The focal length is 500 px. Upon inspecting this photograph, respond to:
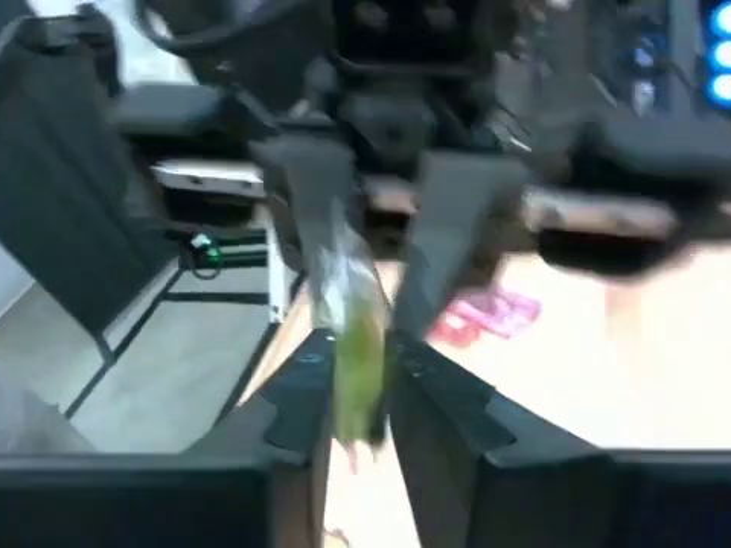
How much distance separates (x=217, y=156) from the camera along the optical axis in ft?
0.565

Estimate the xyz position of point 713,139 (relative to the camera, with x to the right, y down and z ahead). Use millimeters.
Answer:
(92, -36, 140)

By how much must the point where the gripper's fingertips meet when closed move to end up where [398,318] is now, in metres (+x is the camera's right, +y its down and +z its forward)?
(0.008, -0.007, 0.022)

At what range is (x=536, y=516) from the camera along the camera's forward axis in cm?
5.1

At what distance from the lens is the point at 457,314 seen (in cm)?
56.4

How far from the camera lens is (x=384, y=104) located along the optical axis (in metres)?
0.159

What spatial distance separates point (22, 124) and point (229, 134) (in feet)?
8.546

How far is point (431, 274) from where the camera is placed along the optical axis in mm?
136

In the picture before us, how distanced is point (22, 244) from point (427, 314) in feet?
8.534

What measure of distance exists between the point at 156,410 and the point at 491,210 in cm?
208.4

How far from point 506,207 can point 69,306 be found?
8.825 ft

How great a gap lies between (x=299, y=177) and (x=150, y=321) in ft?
8.477

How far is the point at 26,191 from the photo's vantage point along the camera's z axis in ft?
7.147

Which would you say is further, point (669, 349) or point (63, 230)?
point (63, 230)

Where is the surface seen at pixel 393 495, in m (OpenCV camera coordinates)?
(0.024, 0.192, 0.432)

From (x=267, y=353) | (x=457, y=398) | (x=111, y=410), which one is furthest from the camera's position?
(x=111, y=410)

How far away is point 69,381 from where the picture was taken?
7.389ft

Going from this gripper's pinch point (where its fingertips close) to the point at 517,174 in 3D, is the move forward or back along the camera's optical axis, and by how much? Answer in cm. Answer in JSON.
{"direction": "forward", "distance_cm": 3.1}

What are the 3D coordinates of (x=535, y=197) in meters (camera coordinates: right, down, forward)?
(0.052, -0.024, 0.160)

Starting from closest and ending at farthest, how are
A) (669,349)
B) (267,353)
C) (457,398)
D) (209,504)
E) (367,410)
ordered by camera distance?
(209,504) < (457,398) < (367,410) < (669,349) < (267,353)

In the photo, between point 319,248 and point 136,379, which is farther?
point 136,379

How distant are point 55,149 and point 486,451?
9.132ft

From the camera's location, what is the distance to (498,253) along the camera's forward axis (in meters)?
0.157

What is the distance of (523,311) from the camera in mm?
533

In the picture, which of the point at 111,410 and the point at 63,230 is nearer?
the point at 111,410

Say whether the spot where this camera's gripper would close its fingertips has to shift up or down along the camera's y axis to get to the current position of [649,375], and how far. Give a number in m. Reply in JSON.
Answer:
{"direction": "down", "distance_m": 0.066}

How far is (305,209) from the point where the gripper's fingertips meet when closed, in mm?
53
